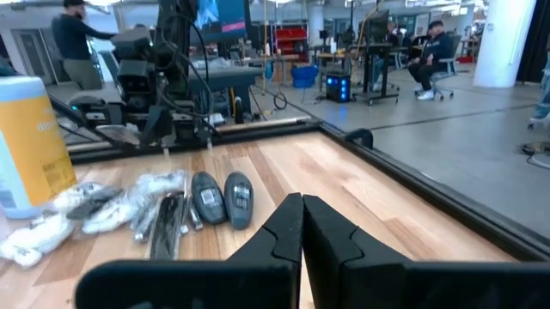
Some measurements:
- depth at pixel 88,289: 36 millimetres.
- nearest to cam (pixel 115,150|pixel 435,133): Pixel 115,150.
- spatial distance pixel 481,152 to pixel 88,289: 3430 millimetres.
- Euclidean pixel 302,27–pixel 435,133: 3178 millimetres.
- distance from camera to pixel 302,27: 5224 millimetres.
- distant one of pixel 205,22, pixel 152,257: Pixel 205,22.
